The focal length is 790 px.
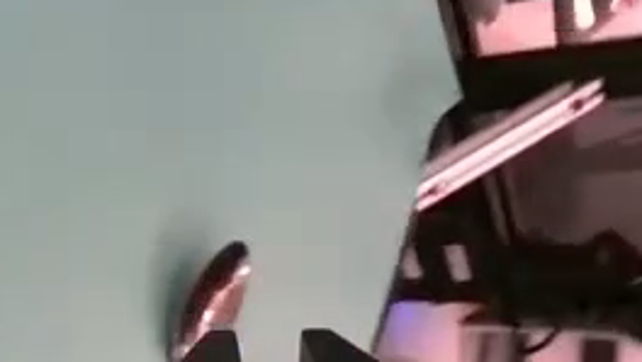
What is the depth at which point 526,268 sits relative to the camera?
2.479 ft

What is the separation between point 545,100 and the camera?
59.2 centimetres

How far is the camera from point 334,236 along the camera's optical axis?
1.397ft

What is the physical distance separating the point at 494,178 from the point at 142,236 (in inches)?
17.66

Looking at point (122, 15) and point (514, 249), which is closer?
point (122, 15)

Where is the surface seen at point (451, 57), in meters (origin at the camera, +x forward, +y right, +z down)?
(0.634, 0.096, -0.094)

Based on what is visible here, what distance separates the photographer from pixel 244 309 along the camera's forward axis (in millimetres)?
334

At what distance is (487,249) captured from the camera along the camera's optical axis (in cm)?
70.9

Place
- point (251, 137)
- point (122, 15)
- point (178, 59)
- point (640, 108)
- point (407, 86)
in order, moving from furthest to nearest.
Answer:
point (640, 108) → point (407, 86) → point (251, 137) → point (178, 59) → point (122, 15)

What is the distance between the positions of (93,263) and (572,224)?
606 mm

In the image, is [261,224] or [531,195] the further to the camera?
[531,195]

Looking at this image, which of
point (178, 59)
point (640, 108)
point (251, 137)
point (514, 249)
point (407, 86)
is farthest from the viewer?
point (514, 249)

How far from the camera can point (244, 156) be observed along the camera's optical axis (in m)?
0.34

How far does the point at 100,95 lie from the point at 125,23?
1.21 inches

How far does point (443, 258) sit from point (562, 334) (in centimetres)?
15.1

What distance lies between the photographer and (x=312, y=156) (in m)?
0.40

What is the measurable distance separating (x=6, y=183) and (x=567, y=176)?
665 mm

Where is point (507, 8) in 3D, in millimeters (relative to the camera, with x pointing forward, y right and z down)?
(880, 190, -180)

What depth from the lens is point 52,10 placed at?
0.23m

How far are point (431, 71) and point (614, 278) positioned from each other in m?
0.28

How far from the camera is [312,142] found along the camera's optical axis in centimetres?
40.4

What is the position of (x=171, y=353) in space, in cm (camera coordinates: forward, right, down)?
(28.1, -5.5, 6.3)

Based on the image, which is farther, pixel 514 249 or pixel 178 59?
pixel 514 249
